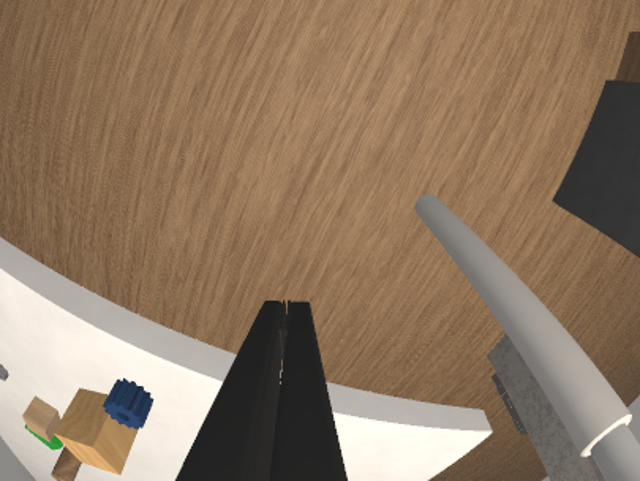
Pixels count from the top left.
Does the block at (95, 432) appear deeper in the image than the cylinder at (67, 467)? No
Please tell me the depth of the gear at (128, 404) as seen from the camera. Approx. 16.5 cm
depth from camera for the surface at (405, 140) Approx. 96.9 cm
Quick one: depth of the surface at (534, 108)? Approx. 90.6 cm
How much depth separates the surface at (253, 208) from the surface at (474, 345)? Approx. 31.0 cm
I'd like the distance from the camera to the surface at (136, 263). Approx. 115.0 cm
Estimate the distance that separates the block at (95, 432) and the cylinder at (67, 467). Approx. 16.6 cm
